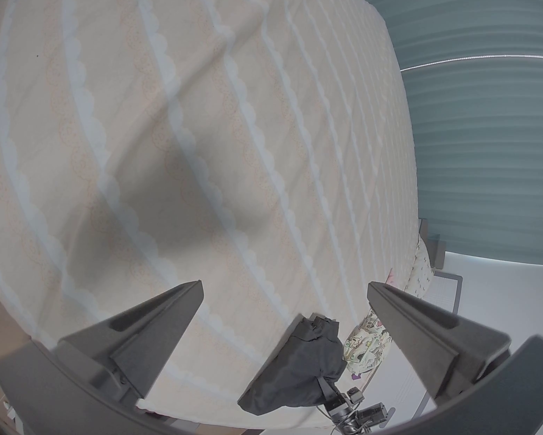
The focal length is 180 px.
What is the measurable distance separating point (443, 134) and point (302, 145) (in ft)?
4.701

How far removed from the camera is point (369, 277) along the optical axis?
1.618ft

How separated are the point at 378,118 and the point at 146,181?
0.546m

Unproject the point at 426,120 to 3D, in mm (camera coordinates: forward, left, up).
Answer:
(920, -1116, 670)

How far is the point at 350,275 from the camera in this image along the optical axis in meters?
0.395

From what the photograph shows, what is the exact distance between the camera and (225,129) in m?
0.164

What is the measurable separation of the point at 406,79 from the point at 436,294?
5.546 feet

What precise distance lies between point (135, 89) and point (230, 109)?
0.298 ft

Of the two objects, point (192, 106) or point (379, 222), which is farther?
point (379, 222)

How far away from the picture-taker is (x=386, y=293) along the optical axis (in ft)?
0.240

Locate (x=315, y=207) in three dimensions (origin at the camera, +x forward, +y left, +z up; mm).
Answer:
(272, -67, 14)

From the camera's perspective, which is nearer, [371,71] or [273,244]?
[273,244]

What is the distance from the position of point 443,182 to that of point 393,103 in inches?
42.96

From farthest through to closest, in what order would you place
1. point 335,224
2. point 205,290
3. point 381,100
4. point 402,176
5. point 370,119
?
point 402,176
point 381,100
point 370,119
point 335,224
point 205,290

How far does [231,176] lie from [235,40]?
0.517 feet

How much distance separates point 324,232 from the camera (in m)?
0.298

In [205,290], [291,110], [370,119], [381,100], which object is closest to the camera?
[205,290]

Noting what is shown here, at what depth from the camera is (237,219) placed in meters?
0.191

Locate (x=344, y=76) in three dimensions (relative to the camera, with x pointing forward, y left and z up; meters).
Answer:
(0.284, -0.146, 0.281)

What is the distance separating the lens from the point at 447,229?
127.2cm

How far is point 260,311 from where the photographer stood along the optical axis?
0.758 feet

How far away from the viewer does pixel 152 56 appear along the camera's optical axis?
103 millimetres

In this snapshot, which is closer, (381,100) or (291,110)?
(291,110)
